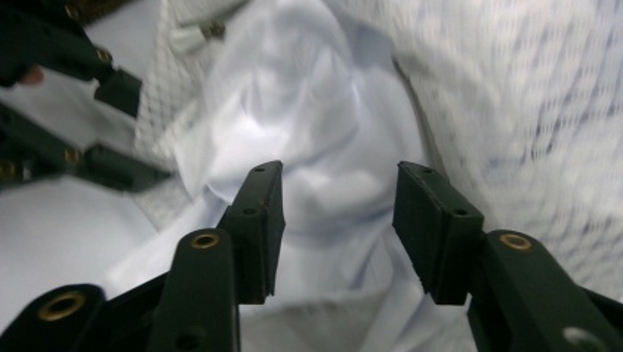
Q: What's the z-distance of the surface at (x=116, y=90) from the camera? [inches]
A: 6.8 in
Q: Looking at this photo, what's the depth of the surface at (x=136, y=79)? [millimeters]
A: 178 mm
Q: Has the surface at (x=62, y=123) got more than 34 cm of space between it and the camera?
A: No
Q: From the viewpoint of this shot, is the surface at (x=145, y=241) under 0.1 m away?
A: No
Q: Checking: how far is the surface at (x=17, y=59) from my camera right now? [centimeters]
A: 14.2 cm
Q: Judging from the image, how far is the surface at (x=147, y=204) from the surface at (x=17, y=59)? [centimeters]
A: 8.6 cm
